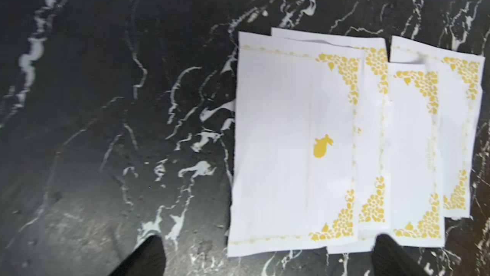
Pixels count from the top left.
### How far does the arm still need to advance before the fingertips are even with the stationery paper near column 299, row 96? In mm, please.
108 mm

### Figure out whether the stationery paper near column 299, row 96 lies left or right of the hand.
Right

